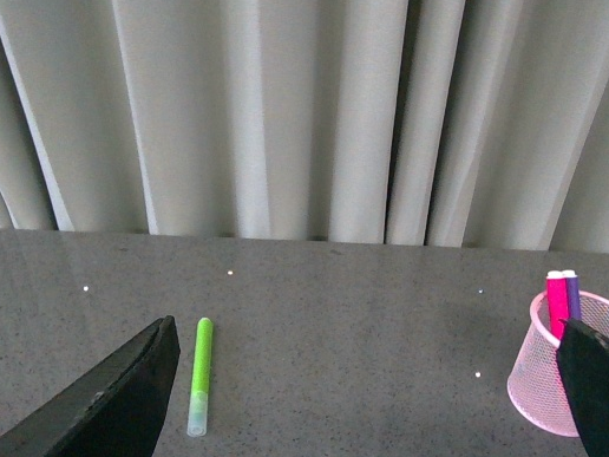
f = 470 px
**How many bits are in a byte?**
Eight.

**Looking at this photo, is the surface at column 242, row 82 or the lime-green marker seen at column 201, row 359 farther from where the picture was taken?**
surface at column 242, row 82

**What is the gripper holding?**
Nothing; its fingers are open.

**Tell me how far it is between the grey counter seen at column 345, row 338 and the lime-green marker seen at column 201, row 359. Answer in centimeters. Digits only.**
14.9

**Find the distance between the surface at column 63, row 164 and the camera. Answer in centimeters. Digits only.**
61.3

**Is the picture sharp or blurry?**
Mostly sharp and clear.

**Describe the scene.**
A green marker with a pale end lies on a dark grey speckled surface, with a pink mesh cup holding a pink and a purple marker at the right. Light grey curtains hang behind the surface. Two dark gripper fingers reach in from the lower corners.

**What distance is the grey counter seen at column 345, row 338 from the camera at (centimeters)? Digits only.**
49.6

